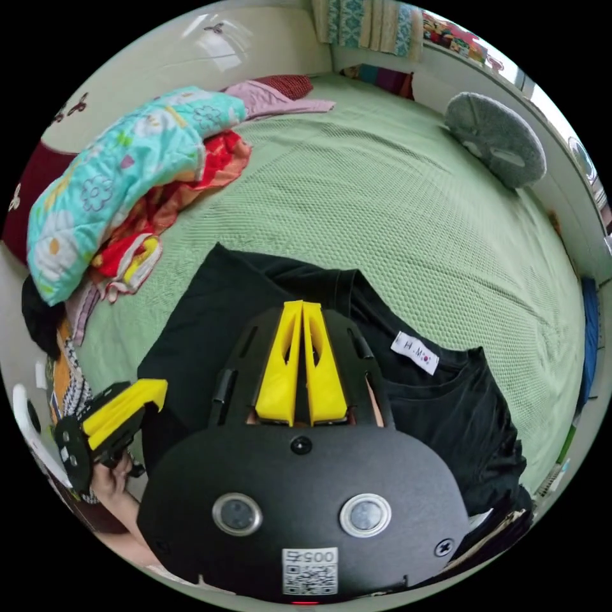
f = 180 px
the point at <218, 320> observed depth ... 0.221 m.
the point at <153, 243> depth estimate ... 0.255 m.
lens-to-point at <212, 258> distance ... 0.244 m.
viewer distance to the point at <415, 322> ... 0.212 m.
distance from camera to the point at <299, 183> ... 0.287 m.
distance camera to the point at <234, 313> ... 0.221 m.
